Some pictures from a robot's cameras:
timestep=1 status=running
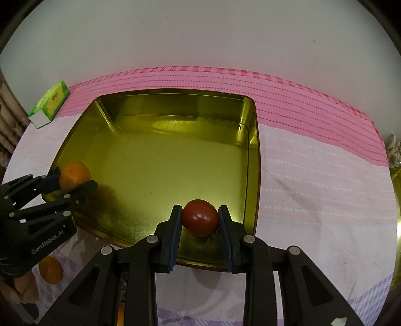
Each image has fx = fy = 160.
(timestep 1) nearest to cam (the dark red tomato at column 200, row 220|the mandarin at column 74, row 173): dark red tomato
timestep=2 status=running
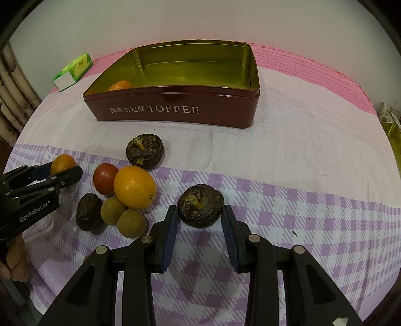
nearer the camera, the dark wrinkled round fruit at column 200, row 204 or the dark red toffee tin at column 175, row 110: dark wrinkled round fruit
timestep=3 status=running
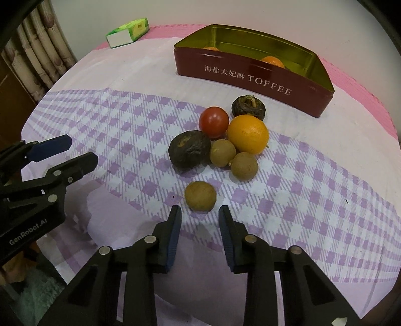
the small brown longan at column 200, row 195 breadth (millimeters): 25
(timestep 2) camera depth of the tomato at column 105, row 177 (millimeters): 123
